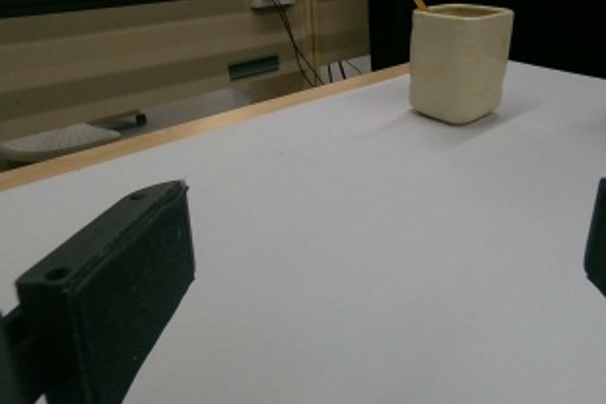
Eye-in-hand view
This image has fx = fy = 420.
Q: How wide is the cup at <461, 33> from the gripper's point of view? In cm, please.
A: About 9.7 centimetres.
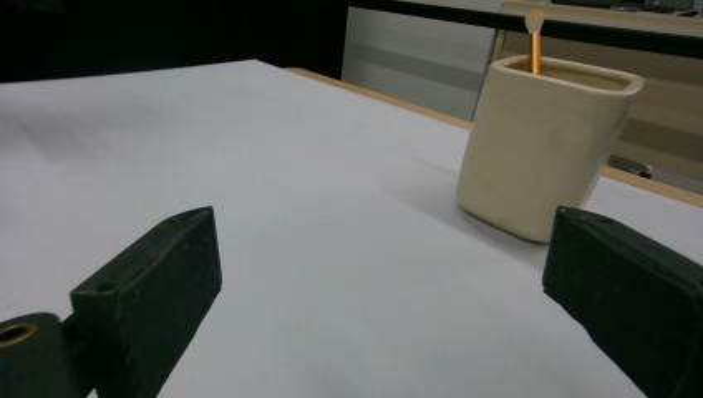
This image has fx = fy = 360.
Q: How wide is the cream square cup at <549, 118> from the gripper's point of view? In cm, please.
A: About 8.2 centimetres.
